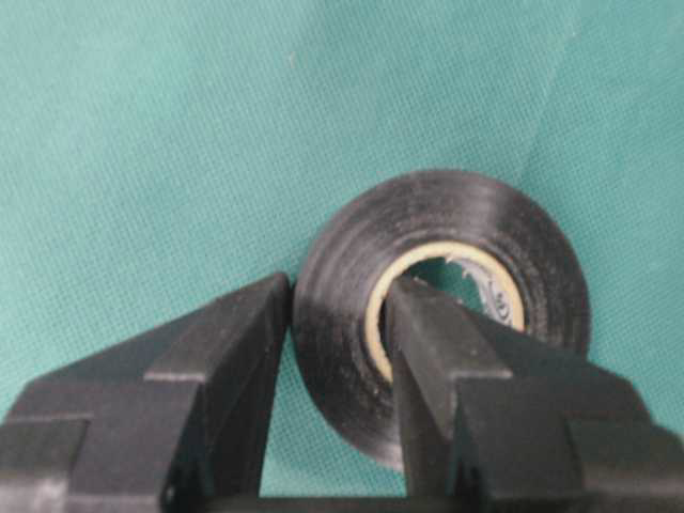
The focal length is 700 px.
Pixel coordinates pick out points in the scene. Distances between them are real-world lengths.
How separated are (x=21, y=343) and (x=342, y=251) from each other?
0.254 ft

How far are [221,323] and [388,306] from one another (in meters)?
0.046

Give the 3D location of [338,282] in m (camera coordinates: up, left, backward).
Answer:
(-0.003, 0.000, -0.150)

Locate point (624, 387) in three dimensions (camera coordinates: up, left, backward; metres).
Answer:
(-0.014, -0.034, -0.083)

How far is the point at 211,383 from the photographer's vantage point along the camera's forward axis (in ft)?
0.312

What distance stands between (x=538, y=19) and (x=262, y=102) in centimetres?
7.3

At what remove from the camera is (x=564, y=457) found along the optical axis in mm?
78

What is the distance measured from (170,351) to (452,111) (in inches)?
4.08

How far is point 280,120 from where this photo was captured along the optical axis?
0.546ft

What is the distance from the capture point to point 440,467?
0.108m

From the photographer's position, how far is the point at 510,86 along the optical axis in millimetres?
174

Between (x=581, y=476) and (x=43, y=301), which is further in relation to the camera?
(x=43, y=301)

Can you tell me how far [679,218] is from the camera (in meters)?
0.182

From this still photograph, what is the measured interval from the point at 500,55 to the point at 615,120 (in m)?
0.035

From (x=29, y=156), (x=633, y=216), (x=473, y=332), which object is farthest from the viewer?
(x=633, y=216)

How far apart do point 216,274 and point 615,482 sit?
0.358 ft

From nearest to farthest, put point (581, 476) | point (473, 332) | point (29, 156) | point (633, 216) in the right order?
1. point (581, 476)
2. point (473, 332)
3. point (29, 156)
4. point (633, 216)

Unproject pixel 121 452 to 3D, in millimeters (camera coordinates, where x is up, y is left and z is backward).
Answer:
(-21, 25, -79)

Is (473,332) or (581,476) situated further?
(473,332)

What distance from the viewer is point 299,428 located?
170mm

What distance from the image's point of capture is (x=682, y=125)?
0.181m

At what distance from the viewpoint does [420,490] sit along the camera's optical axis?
120 millimetres

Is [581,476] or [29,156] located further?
[29,156]
